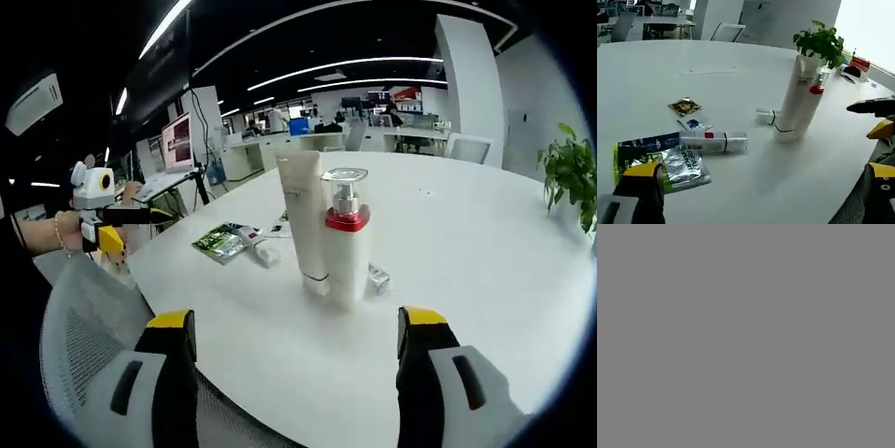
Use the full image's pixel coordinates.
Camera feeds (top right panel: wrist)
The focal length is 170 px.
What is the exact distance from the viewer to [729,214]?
0.654 ft

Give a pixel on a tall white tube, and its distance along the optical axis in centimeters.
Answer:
(791,102), 29.6 centimeters

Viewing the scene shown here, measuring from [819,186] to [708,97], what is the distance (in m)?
0.35

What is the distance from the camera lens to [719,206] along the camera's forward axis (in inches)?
8.16

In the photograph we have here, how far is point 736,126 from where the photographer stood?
0.37 metres

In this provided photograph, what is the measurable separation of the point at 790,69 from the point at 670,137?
2.596 ft

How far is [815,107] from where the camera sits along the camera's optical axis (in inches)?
13.16

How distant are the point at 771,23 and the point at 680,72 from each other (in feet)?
9.88

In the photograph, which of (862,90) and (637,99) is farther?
(862,90)

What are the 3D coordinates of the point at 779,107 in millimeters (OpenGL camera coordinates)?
(101, 13, -488)

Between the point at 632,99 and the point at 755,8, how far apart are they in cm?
365.2

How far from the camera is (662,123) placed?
324 mm

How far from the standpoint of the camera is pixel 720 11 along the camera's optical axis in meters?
2.54

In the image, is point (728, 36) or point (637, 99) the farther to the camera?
point (728, 36)

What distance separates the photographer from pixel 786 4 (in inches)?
102.16

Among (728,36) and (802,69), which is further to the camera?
(728,36)

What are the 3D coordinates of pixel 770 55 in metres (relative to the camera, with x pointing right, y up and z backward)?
(0.171, 0.404, -1.115)

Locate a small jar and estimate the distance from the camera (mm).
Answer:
(764,116), 393 mm

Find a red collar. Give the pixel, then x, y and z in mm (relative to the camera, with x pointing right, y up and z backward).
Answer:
[816,90], at (141, 42, -306)

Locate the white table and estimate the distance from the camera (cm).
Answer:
[629,77], 43.9 cm

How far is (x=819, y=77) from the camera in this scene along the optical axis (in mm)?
303

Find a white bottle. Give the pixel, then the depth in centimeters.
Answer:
(713, 142), 27.9 centimeters

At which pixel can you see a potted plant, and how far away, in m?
(820, 44), 0.902 m
